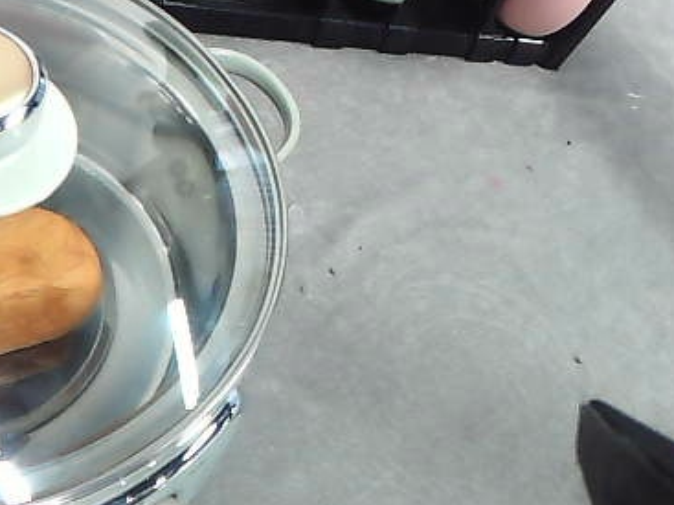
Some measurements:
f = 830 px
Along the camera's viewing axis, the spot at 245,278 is 32.0 cm out.
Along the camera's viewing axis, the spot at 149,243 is 40.8 cm out.
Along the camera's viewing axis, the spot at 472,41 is 64.5 cm out.
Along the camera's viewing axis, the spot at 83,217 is 40.7 cm out.
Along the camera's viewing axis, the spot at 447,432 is 47.2 cm out.
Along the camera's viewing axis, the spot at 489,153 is 61.1 cm out.
